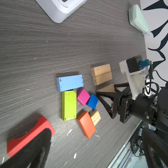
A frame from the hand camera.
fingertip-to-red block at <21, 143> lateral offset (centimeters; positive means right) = -11
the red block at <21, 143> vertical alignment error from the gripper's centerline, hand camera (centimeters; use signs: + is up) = -5
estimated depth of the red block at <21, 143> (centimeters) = 14
